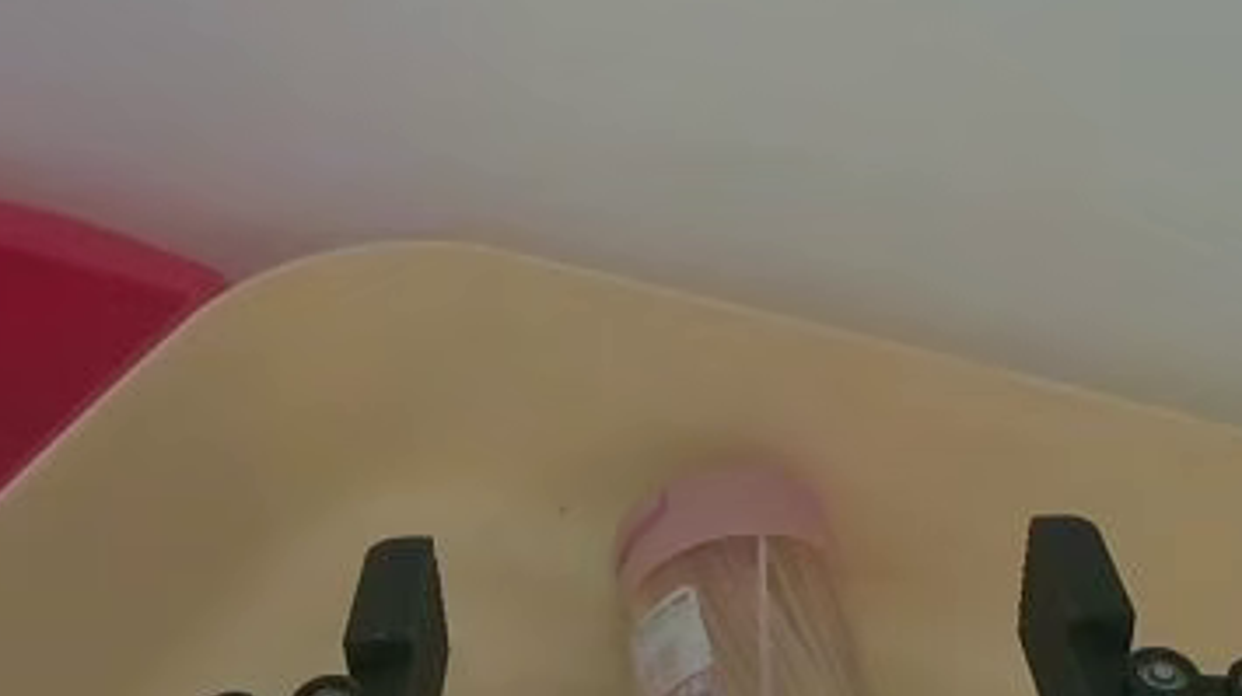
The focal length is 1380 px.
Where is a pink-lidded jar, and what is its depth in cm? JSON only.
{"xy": [746, 659], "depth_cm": 26.5}
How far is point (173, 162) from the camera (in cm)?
35.8
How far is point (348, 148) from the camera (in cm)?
33.7
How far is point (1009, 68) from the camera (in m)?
0.272
